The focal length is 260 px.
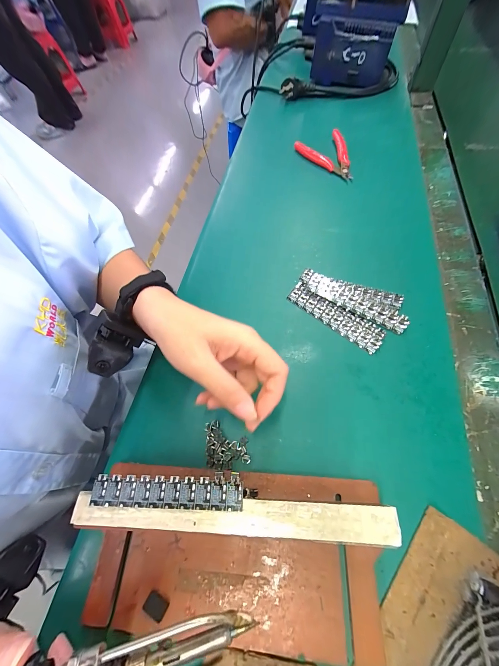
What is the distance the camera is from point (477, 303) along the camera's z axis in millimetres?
273

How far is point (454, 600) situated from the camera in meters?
0.168

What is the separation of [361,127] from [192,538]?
655 mm

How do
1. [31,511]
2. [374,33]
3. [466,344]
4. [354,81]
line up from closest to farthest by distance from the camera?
[31,511]
[466,344]
[374,33]
[354,81]

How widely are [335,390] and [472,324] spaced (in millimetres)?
162

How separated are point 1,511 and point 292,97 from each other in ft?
2.480

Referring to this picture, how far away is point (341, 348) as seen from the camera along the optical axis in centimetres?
26.2

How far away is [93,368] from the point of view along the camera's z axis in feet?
0.692

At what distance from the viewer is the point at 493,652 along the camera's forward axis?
0.430 ft

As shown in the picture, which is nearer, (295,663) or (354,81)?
(295,663)

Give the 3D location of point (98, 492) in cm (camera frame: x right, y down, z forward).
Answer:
(-10.9, 11.5, 18.6)

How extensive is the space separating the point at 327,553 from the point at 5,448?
0.240m

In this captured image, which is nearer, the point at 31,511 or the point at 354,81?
the point at 31,511

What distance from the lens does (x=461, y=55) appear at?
586 mm

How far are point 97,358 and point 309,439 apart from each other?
0.192m

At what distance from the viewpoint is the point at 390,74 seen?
518 millimetres

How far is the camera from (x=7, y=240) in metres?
0.190

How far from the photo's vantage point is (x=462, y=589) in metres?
0.169

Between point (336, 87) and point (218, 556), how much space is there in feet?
2.616

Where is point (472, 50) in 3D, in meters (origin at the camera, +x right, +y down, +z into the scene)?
(0.517, -0.650, 0.587)

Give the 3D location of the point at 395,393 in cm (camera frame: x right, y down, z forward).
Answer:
(13.4, 5.6, 23.3)

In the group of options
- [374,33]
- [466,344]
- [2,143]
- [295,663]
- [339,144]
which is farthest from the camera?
[374,33]
